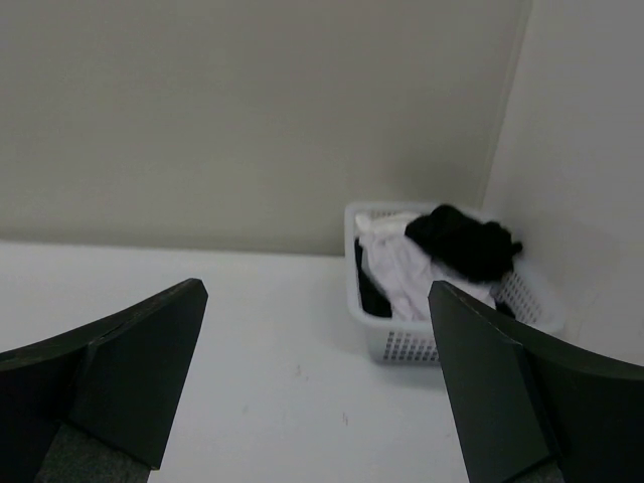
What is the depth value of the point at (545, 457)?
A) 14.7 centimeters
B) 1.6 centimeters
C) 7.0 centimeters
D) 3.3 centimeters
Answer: C)
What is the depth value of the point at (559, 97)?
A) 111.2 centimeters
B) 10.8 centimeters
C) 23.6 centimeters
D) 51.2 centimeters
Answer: D)
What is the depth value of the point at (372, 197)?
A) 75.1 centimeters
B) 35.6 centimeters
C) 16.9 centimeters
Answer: A)
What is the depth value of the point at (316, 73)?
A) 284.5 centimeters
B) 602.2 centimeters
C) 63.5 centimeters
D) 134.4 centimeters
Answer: C)
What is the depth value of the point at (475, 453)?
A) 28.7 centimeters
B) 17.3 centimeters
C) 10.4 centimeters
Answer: C)
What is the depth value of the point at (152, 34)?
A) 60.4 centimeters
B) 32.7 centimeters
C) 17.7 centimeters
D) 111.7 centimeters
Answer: A)
